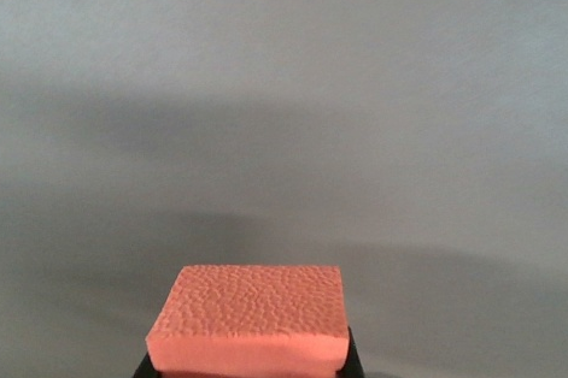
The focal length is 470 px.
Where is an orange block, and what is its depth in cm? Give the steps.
Position in the image: (247, 340)
Edge pixels: (154, 365), (341, 365)
Size in pixels = 341 − 154 = 187 px
Physical size ≈ 5.2 cm
Distance = focal length × physical size ÷ size in pixels = 470 × 5.2 ÷ 187 = 13.1 cm
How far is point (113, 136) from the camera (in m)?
0.283
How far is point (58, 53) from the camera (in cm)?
28.0
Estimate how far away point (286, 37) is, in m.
0.254
